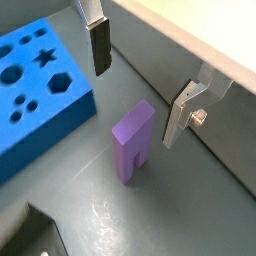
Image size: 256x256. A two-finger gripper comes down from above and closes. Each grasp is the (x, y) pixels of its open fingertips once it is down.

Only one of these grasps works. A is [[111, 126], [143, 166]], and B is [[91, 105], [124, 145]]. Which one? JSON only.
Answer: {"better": "A", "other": "finger_hits_object"}

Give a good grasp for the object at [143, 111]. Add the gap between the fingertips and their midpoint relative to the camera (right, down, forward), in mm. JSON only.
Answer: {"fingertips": [[119, 114], [146, 168]], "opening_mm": 69, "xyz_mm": [9, 11, 204]}

